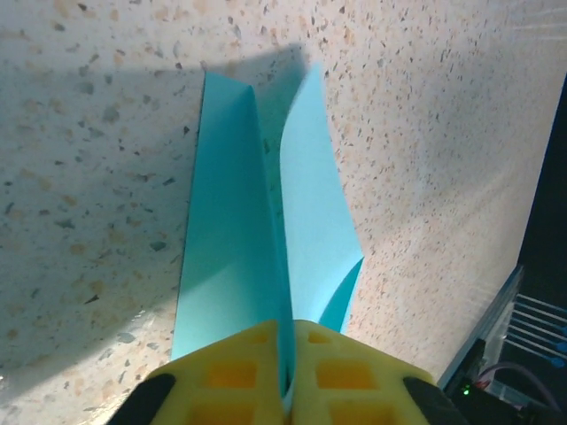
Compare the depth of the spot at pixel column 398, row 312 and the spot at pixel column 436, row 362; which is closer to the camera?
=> The spot at pixel column 398, row 312 is nearer.
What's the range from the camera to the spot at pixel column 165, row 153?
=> Roughly 88mm.
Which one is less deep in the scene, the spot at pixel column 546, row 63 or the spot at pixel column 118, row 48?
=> Should be the spot at pixel column 118, row 48.
